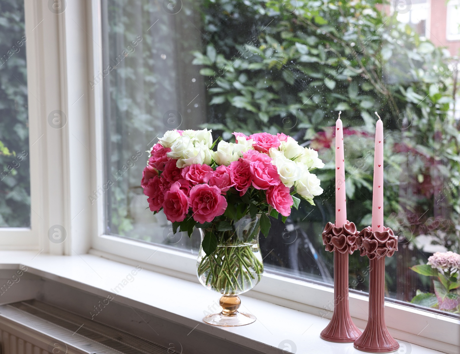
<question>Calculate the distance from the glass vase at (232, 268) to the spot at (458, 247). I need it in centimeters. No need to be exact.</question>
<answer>~45 centimeters</answer>
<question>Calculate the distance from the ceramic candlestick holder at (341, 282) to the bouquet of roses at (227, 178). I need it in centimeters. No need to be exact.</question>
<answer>~30 centimeters</answer>
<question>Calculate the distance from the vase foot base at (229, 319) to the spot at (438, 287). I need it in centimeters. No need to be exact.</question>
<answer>~44 centimeters</answer>
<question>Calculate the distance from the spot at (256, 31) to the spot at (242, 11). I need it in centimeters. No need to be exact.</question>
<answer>~7 centimeters</answer>
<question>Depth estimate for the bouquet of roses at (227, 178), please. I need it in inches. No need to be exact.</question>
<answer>~47 inches</answer>
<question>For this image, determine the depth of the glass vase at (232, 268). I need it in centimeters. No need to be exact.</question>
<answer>~130 centimeters</answer>
